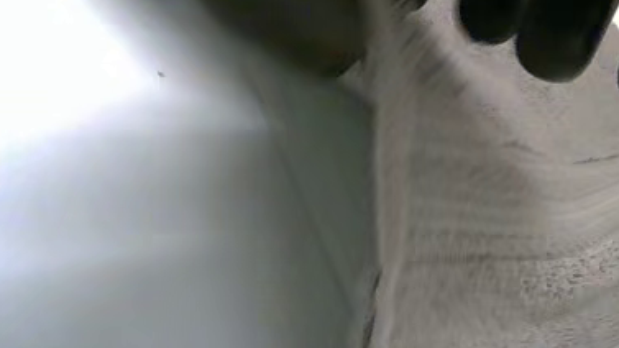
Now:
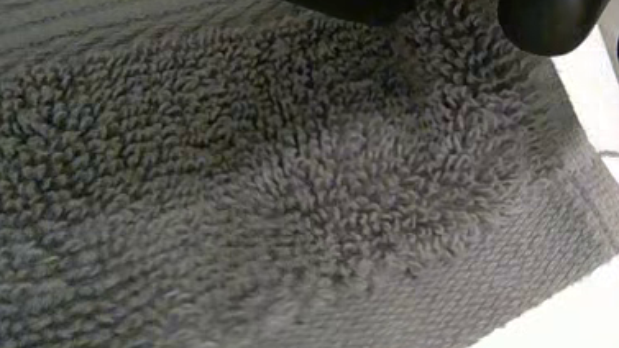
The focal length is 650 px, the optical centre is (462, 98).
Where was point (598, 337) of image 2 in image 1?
out of view
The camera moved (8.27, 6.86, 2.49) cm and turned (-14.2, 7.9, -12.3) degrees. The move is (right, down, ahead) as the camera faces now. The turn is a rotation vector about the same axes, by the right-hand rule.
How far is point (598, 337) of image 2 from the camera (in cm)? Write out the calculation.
Same point in image 1: out of view, so can't triangulate
Depth by eye: about 40.2 cm
